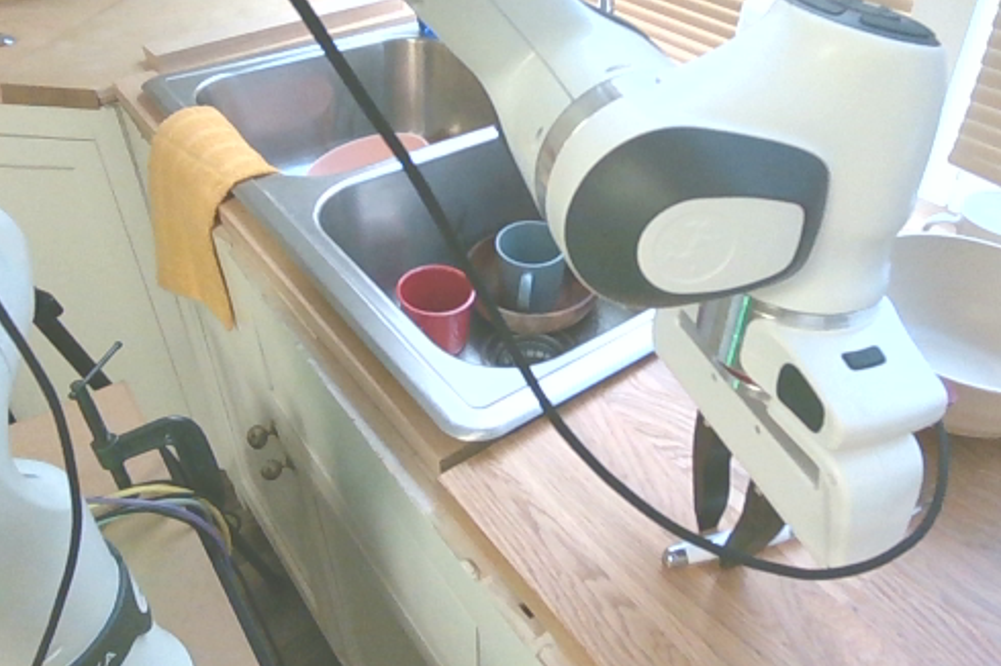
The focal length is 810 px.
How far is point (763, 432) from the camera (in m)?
0.428
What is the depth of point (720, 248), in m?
0.322
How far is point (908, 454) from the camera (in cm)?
36.9
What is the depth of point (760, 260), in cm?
32.8
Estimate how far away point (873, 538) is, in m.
0.375
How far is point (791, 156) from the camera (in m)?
0.316
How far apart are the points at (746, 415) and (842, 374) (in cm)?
8.6
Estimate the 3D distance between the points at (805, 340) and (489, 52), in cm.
20.3
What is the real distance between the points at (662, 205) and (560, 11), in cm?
13.7
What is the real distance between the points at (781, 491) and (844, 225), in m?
0.153
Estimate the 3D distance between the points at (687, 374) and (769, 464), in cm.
8.6
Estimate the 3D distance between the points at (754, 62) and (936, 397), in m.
0.174
